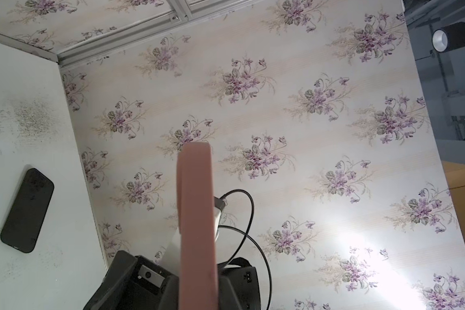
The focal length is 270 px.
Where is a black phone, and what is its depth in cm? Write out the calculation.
Location: (22, 228)
Opposite edges: (13, 203), (44, 216)
Apparent size = √((44 - 13)² + (216 - 203)²) = 34 px
Physical size ≈ 6.7 cm
Distance from the camera = focal length · physical size / apparent size = 270 · 6.7 / 34 = 53.2 cm
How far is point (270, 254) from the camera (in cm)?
79.3
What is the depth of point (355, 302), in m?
0.756
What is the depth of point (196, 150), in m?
0.095
